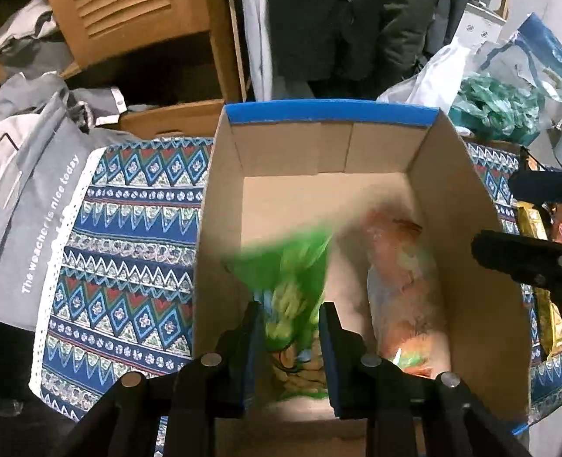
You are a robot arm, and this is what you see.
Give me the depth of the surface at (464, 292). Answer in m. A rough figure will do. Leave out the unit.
0.20
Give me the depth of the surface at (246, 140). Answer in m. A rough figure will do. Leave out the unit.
0.27
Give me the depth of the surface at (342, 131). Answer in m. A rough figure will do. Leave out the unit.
0.26
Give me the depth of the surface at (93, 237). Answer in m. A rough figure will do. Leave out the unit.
0.30
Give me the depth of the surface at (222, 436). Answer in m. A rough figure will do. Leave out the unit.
0.15
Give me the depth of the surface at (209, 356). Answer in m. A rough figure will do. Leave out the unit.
0.08
